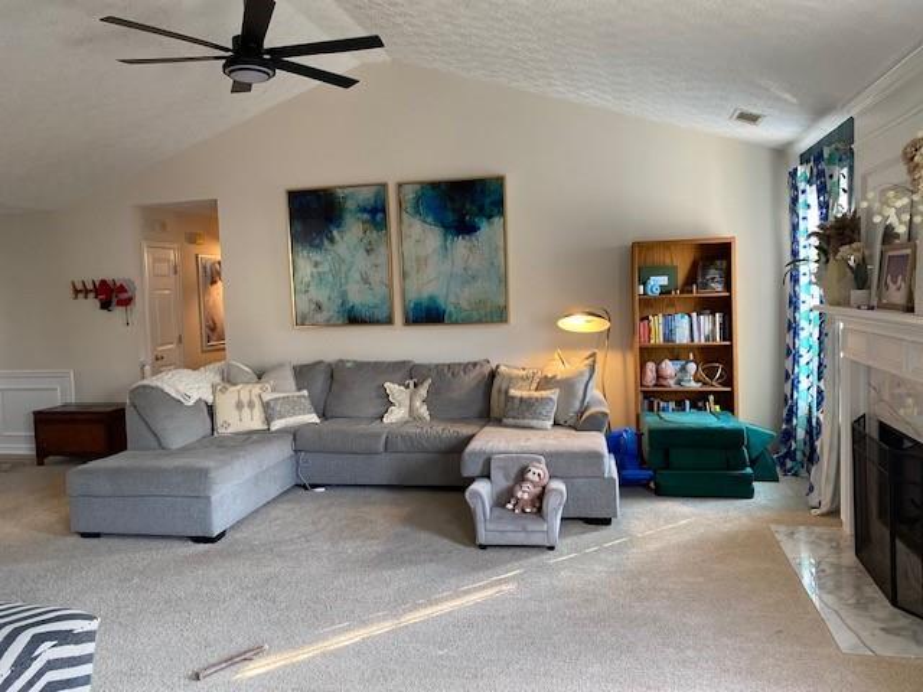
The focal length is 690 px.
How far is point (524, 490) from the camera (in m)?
3.954
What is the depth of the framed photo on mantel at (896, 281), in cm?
318.0
